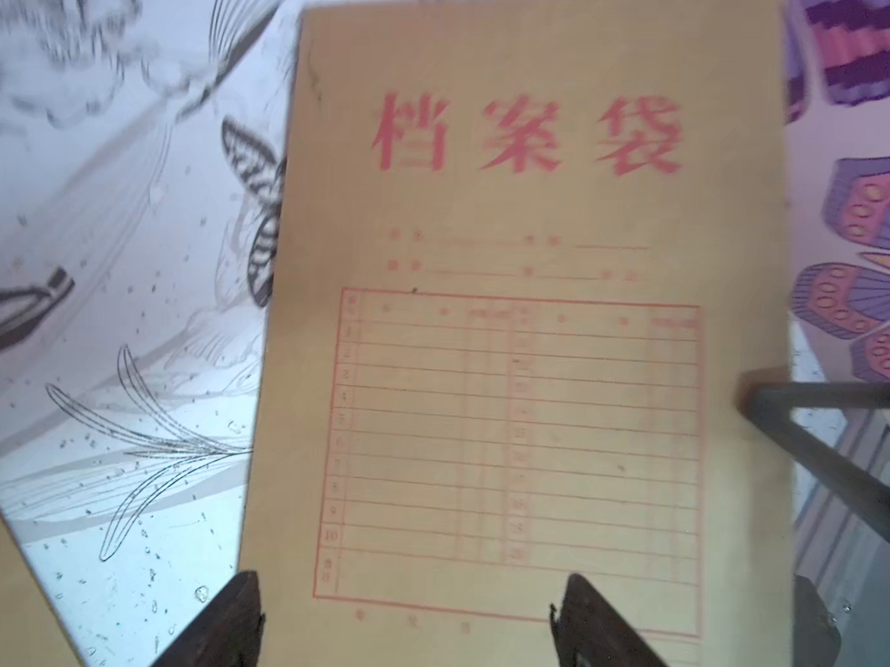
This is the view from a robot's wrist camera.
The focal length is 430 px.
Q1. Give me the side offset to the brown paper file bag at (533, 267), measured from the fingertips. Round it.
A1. Approximately 2 inches right.

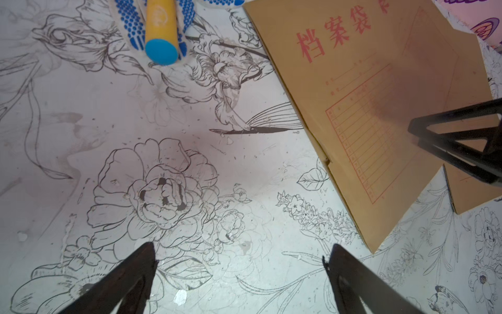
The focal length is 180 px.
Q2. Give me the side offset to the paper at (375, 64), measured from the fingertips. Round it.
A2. Approximately 8 inches right.

